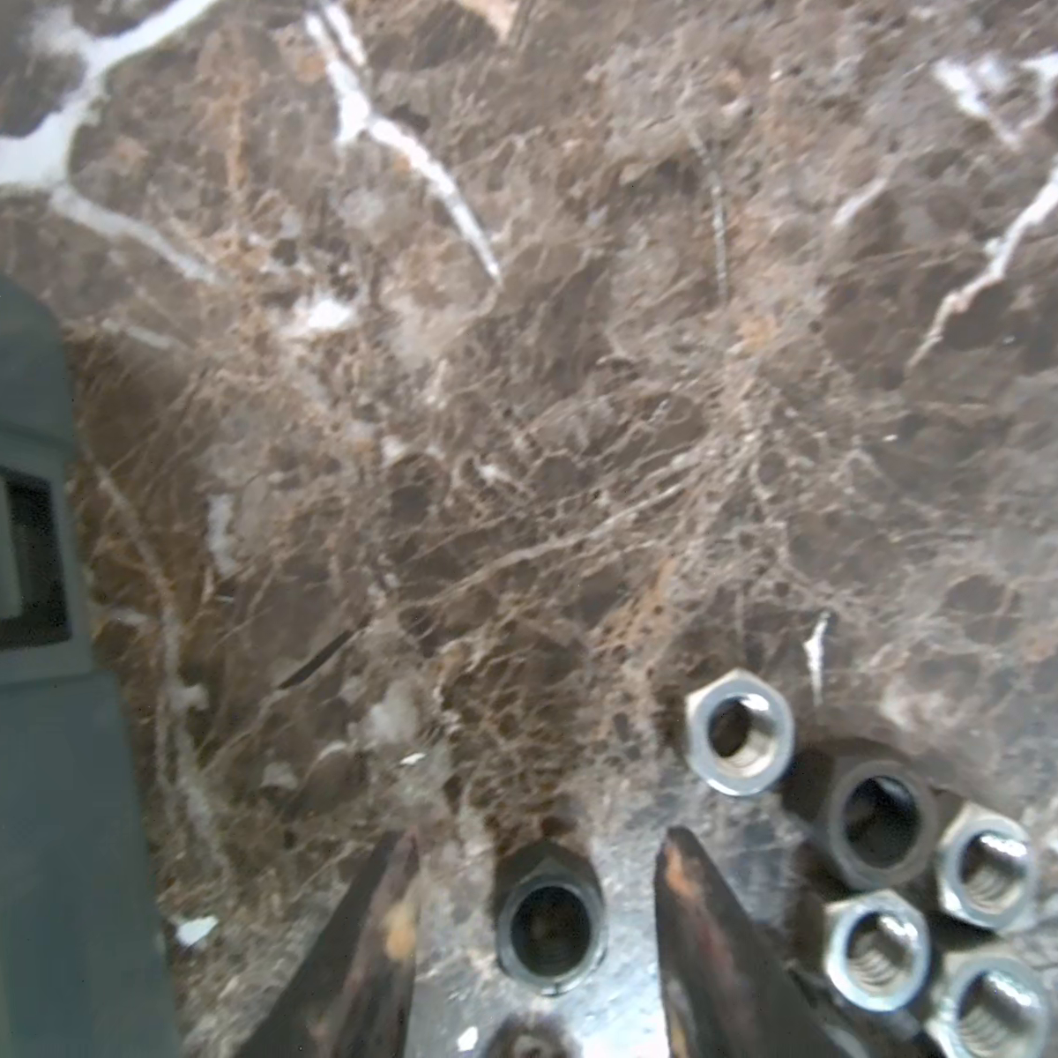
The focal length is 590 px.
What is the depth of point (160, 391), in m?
0.122
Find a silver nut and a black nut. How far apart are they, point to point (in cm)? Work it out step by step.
Silver nut: pixel (741, 729), depth ~ 12.6 cm
Black nut: pixel (553, 923), depth ~ 11.5 cm
Difference across the image ~ 5.1 cm
Depth difference = 12.6 - 11.5 = 1.1 cm
Straight-line distance = sqrt(difference across the image**2 + depth difference**2) = sqrt(5.1**2 + 1.1**2) = 5.2 cm
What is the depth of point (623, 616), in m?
0.127
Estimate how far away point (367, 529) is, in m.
0.124
